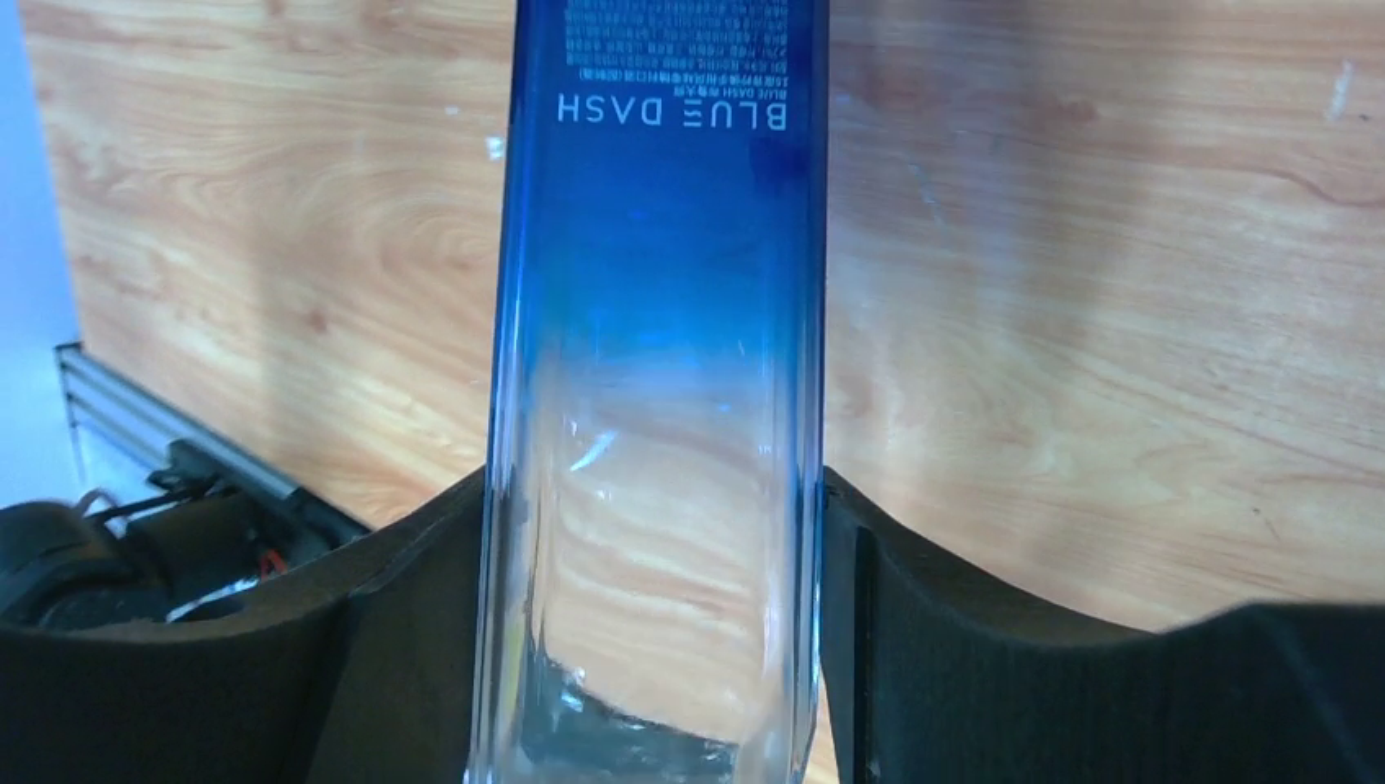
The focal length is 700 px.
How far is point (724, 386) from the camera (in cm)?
11.5
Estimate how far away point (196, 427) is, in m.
0.51
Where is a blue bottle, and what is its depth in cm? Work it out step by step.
Position in the image: (647, 654)
Edge pixels: (493, 388), (821, 396)
Apparent size = √((821 - 493)² + (396 - 388)²) = 328 px
Actual size ≈ 5.4 cm
Depth = focal length × actual size / apparent size = 700 × 5.4 / 328 = 11.5 cm
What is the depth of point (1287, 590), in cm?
18.1
